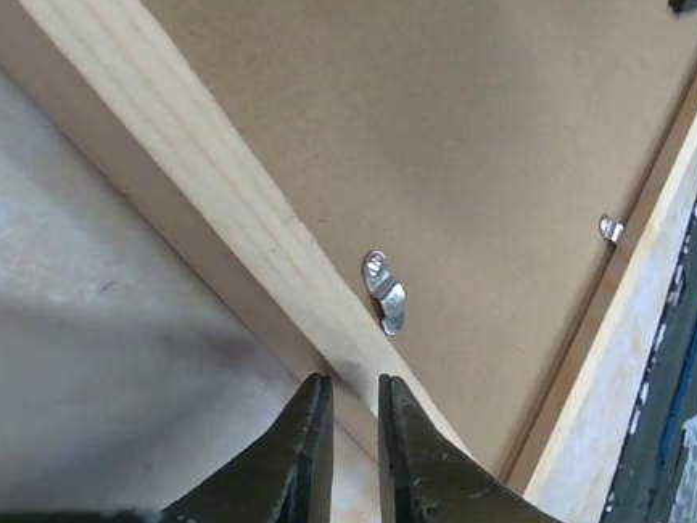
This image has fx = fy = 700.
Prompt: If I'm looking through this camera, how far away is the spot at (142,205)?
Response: 12.2 cm

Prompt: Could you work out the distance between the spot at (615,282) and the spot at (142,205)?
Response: 19.9 cm

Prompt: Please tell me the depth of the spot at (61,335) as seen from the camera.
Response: 11.8 cm

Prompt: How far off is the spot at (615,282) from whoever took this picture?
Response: 26.4 cm

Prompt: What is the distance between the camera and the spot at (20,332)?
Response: 11.3 cm

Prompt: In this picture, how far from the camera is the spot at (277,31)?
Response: 13.7 cm

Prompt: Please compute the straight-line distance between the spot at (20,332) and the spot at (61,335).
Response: 0.7 cm

